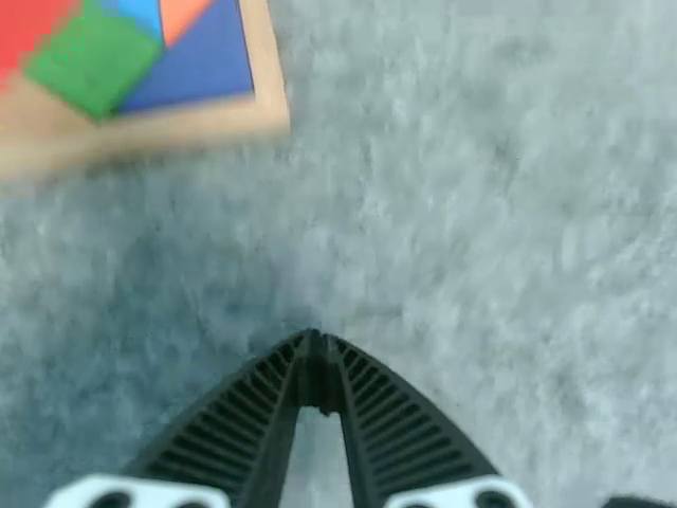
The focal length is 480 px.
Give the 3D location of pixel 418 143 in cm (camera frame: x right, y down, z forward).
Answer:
(2.3, -3.7, 15.8)

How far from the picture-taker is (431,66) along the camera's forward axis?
0.17 metres

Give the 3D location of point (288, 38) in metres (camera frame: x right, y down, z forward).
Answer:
(-0.022, -0.076, 0.169)

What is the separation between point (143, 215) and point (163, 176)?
1.4 cm

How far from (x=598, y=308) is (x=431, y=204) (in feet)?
0.19

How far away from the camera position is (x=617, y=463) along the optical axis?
134 millimetres

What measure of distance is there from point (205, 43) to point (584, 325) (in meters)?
0.15

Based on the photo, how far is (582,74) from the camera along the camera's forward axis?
0.538ft

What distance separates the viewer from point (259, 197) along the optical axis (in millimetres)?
154

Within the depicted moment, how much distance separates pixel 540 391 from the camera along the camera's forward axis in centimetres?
13.9

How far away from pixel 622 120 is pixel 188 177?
145mm

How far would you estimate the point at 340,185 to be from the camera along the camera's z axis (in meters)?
0.15

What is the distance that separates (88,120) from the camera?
0.15m

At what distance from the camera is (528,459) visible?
0.440 feet

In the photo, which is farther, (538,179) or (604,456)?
(538,179)

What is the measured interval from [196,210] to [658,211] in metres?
0.15

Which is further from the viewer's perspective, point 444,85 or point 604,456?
point 444,85

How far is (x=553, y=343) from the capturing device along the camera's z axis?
0.14 m

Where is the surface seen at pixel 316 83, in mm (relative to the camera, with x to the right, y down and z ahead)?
(-11, -59, 165)

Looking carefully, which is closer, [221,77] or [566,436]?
[566,436]

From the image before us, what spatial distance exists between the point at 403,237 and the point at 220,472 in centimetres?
9.0
